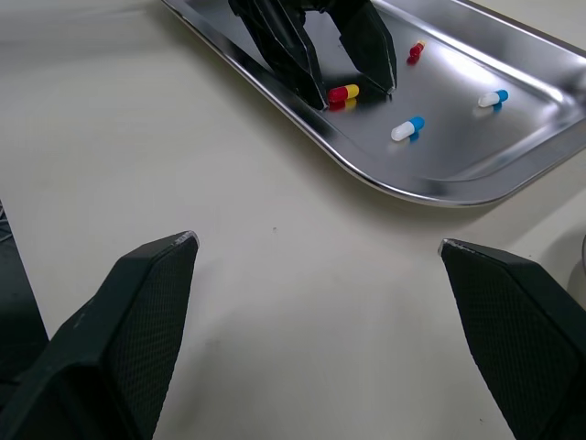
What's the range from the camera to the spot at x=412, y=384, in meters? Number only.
0.110
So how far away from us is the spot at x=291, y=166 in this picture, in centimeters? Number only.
17.3
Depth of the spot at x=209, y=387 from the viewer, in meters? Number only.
0.107
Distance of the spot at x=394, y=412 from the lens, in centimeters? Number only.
10.5
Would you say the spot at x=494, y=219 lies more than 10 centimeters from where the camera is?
yes
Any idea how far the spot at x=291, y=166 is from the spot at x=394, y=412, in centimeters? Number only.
11.1
